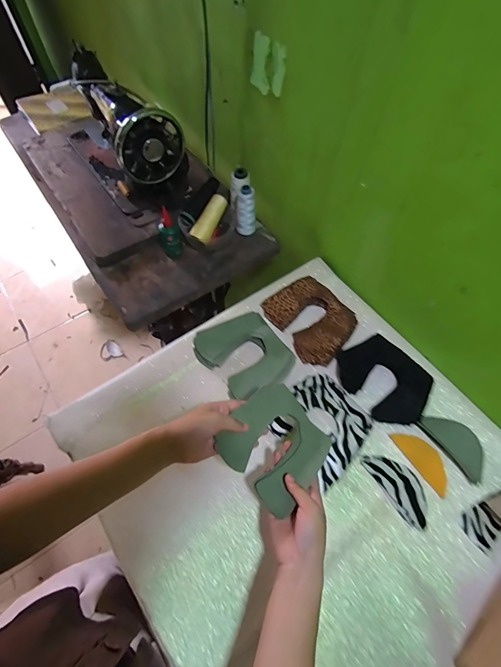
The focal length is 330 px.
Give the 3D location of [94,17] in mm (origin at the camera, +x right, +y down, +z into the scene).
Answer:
(-525, -1068, 1113)

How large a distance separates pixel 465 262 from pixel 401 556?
42.8 centimetres

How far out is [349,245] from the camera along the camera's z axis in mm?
663

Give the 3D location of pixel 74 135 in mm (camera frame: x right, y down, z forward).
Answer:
(-471, -531, 883)

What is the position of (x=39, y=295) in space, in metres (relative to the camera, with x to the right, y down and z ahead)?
(-0.942, -0.171, 1.474)

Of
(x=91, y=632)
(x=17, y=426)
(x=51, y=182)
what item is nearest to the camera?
(x=91, y=632)

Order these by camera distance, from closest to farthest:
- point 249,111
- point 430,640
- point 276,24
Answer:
point 430,640 → point 276,24 → point 249,111

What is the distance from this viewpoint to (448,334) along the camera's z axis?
1.802 feet

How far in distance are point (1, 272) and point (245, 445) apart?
5.994 ft

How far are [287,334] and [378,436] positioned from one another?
0.784 feet

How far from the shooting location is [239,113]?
2.369 ft

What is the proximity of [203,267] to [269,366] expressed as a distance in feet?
0.898

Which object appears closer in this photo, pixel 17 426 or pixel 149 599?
pixel 149 599

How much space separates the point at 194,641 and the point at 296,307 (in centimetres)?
52.3

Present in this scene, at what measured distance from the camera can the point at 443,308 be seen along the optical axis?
0.537 m

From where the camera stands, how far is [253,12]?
0.550 metres

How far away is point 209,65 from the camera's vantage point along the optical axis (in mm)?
670

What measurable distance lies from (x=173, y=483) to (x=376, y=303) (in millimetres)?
512

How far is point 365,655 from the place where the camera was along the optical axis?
0.421 metres

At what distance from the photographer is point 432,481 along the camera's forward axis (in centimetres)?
52.7

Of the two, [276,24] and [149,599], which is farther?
[276,24]

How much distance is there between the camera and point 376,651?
422 mm
